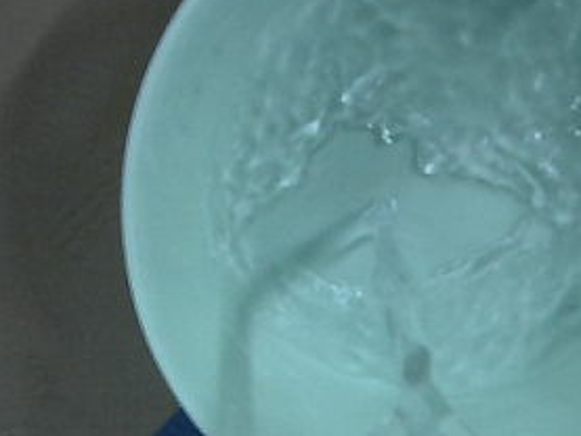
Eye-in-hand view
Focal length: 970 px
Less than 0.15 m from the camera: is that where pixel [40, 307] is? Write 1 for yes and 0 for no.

0

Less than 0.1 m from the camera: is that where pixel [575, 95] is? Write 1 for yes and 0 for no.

0

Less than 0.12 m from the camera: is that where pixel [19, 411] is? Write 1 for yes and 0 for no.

0

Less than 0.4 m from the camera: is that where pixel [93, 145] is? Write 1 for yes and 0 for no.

1

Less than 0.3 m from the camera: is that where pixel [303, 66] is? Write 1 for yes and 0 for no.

1

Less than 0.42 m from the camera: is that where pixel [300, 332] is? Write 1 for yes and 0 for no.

1

